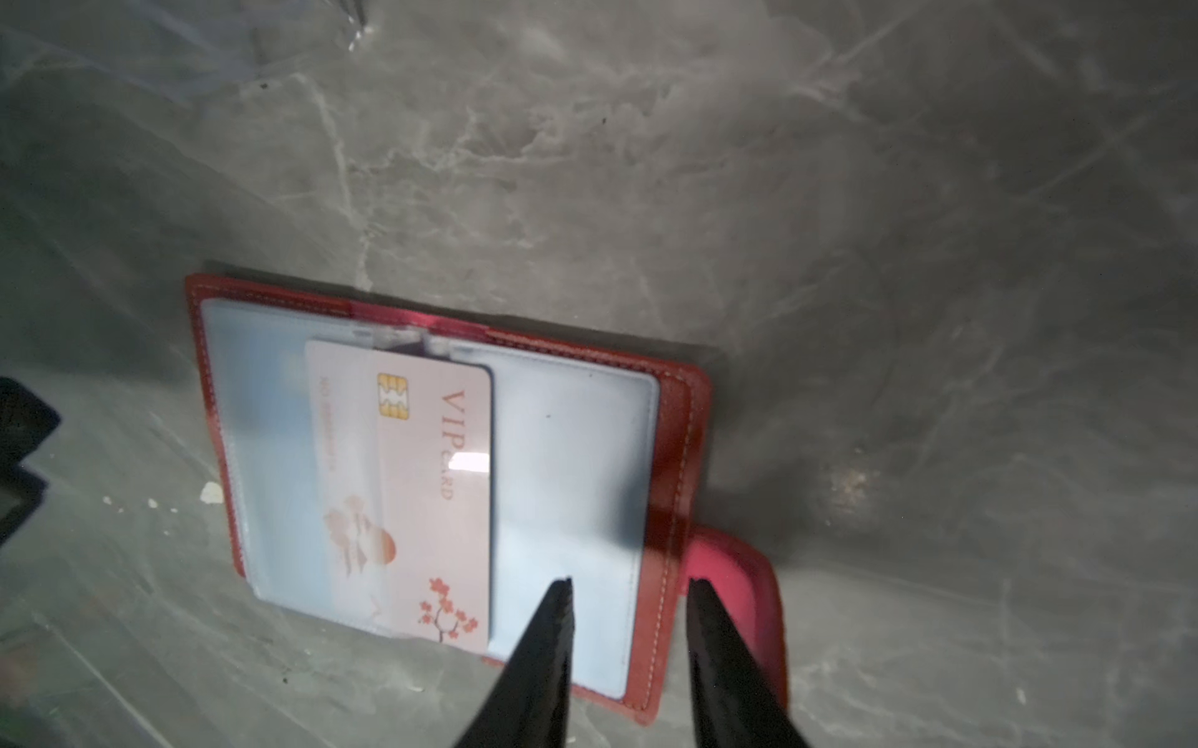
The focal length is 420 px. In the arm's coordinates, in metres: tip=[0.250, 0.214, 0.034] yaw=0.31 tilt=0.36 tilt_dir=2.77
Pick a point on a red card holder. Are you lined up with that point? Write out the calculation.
Red card holder: pixel (675, 454)
Spot straight below the gripper: (640, 543)
Error right in the image ≈ 0.009 m
Error up in the image ≈ 0.024 m
Image right, in the arm's axes = (cos(yaw), sin(yaw)) = (cos(0.31), sin(0.31)) = (0.952, 0.305)
Image up, in the arm's axes = (-sin(yaw), cos(yaw)) = (-0.305, 0.952)
Move = error right × image right + error up × image up = 0.009 × (0.952, 0.305) + 0.024 × (-0.305, 0.952) = (0.001, 0.026) m
New position = tip + move = (0.250, 0.214) + (0.001, 0.026) = (0.251, 0.240) m
Length of the move = √(0.001² + 0.026²) = 0.026 m
Lined up (within 0.02 m)? 0.026 ≥ 0.02, so no
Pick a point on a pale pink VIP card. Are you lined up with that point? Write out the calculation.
Pale pink VIP card: pixel (416, 485)
Spot straight below the gripper: (640, 543)
Error right in the image ≈ -0.067 m
Error up in the image ≈ 0.009 m
Image right, in the arm's axes = (cos(yaw), sin(yaw)) = (cos(0.31), sin(0.31)) = (0.952, 0.305)
Image up, in the arm's axes = (-sin(yaw), cos(yaw)) = (-0.305, 0.952)
Move = error right × image right + error up × image up = -0.067 × (0.952, 0.305) + 0.009 × (-0.305, 0.952) = (-0.067, -0.012) m
New position = tip + move = (0.250, 0.214) + (-0.067, -0.012) = (0.183, 0.202) m
Length of the move = √((-0.067)² + (-0.012)²) = 0.068 m
Lined up (within 0.02 m)? 0.068 ≥ 0.02, so no
